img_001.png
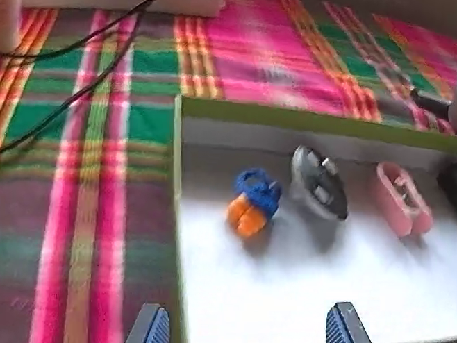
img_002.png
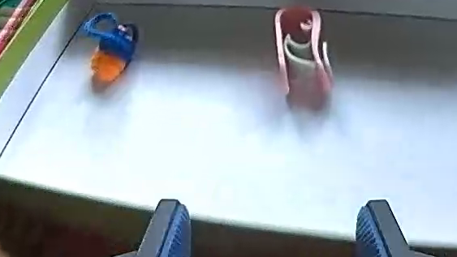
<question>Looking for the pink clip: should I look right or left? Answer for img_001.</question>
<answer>right</answer>
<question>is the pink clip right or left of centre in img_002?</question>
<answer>right</answer>
